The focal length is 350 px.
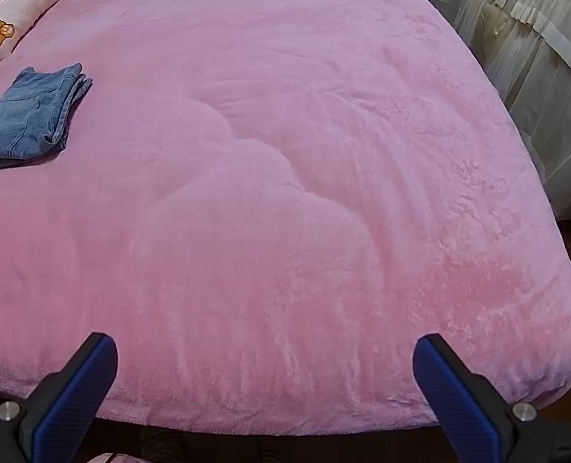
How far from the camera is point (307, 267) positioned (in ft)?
1.452

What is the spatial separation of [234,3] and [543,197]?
915 mm

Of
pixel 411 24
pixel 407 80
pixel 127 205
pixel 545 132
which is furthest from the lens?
pixel 545 132

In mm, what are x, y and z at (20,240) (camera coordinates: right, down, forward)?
(-442, 17, 470)

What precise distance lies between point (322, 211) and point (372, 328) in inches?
6.81

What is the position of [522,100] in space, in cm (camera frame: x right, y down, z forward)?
(86.9, -46.8, 100.1)

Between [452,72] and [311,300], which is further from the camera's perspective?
[452,72]

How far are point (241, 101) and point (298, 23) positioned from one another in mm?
339

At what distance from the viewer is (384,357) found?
0.387 metres

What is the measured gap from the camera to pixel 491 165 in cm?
52.1

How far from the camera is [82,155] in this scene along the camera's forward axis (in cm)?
55.7

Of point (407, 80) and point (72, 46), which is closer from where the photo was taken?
point (407, 80)

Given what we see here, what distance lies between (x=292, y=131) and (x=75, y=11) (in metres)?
1.161

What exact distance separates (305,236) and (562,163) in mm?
955

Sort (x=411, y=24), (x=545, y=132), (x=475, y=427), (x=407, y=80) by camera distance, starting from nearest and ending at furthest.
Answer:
(x=475, y=427), (x=407, y=80), (x=411, y=24), (x=545, y=132)

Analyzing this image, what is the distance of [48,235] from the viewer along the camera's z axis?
1.558ft

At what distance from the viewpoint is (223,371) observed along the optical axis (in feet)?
1.275

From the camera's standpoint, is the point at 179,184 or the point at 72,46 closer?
the point at 179,184

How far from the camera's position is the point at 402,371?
378 millimetres

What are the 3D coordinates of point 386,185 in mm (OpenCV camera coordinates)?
(149, -68, 502)

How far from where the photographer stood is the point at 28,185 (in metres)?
0.531

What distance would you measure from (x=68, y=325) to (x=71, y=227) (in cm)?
16.1

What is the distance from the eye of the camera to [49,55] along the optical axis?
808mm
